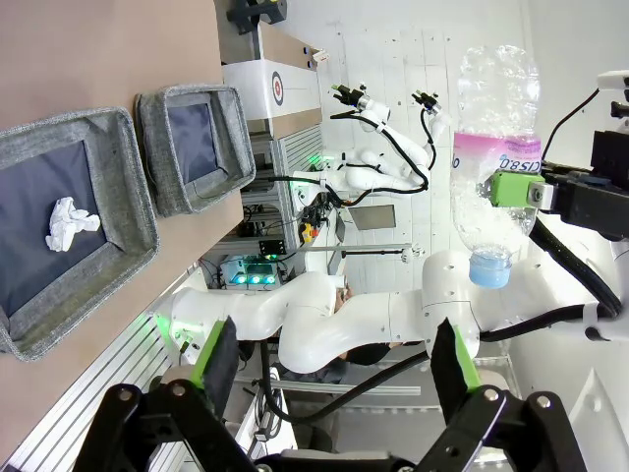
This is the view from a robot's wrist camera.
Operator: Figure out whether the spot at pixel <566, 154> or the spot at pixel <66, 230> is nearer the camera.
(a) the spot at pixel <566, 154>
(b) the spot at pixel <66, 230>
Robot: b
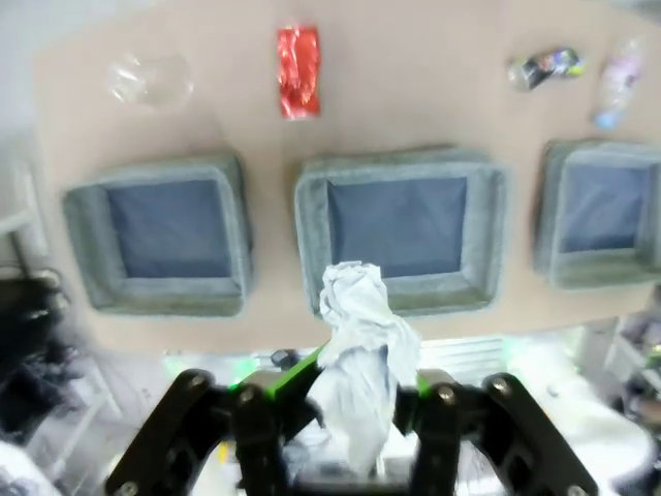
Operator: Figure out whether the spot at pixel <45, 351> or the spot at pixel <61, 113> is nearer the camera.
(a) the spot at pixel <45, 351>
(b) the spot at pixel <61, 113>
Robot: b
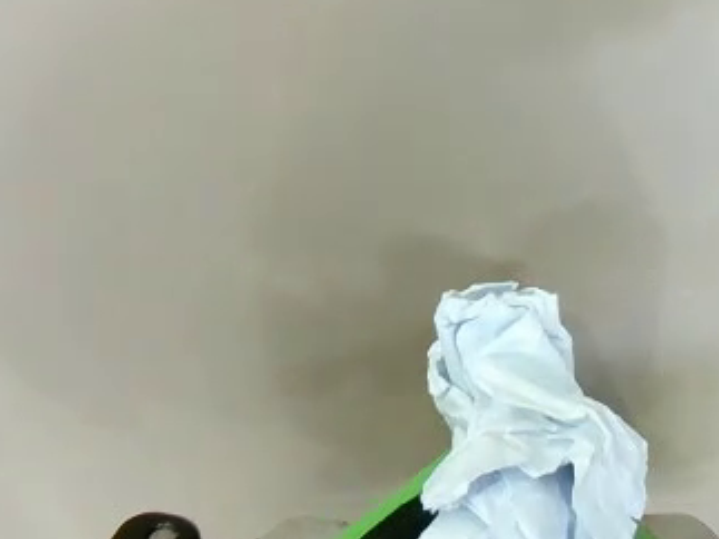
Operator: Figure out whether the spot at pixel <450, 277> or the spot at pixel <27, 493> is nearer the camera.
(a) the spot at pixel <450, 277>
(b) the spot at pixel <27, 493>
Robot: a
